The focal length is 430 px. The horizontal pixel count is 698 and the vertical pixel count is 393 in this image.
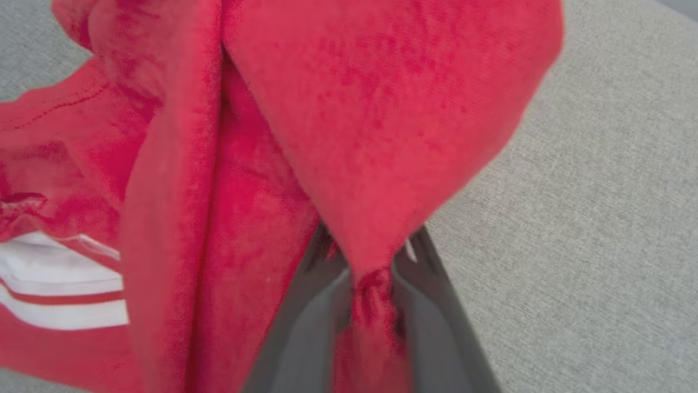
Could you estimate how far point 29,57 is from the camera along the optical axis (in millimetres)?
212

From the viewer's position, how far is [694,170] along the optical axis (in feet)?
0.76

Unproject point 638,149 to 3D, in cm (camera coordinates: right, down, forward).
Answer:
(16.0, -2.6, 23.0)

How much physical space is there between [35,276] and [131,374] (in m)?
0.05

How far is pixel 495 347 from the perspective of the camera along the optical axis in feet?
0.62

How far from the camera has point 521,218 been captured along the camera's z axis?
208mm

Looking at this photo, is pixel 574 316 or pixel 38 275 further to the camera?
pixel 574 316

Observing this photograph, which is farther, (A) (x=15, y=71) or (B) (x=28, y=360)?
(A) (x=15, y=71)

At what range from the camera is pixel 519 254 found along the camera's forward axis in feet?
0.67

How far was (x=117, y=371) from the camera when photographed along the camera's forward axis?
17.1 centimetres

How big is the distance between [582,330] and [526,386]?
0.122ft

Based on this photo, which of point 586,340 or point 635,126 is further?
point 635,126

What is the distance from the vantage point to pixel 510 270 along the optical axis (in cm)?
20.0

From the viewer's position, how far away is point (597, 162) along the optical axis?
22.4 centimetres

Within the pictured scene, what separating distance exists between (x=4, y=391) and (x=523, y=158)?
255mm

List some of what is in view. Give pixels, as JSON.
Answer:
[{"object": "garment", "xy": [389, 116]}]

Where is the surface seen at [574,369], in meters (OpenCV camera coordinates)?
(0.099, 0.076, 0.190)
